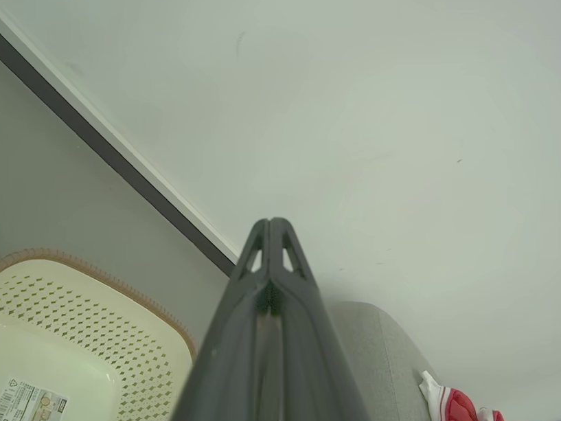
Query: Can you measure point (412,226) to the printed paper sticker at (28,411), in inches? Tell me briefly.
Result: I'd say 27.5 inches.
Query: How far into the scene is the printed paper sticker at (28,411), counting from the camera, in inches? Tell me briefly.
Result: It's roughly 14.5 inches from the lens.
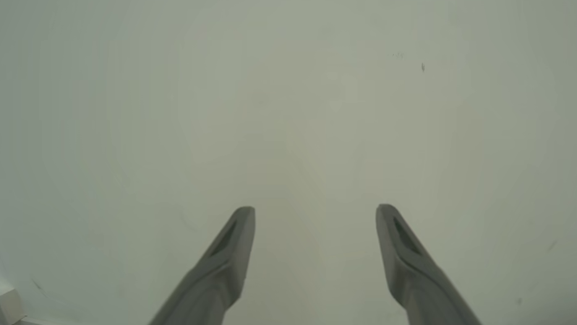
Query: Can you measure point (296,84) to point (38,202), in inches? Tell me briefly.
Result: I'd say 23.0 inches.
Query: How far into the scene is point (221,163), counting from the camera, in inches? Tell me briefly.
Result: It's roughly 19.2 inches from the lens.
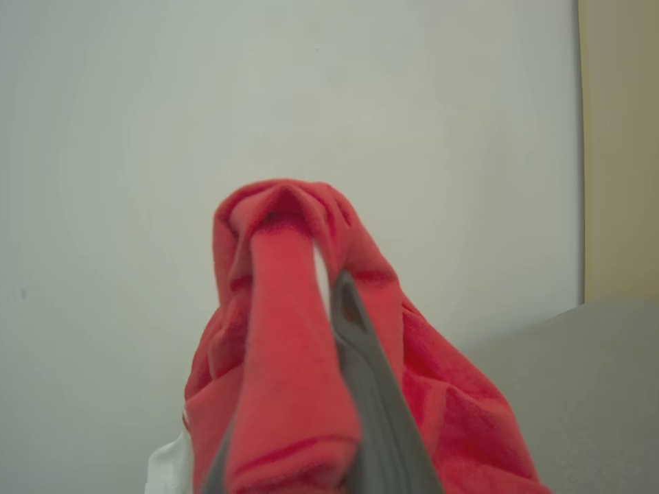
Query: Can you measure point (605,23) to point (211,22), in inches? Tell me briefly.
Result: I'd say 32.3 inches.
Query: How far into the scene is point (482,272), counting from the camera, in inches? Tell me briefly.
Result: It's roughly 31.1 inches from the lens.
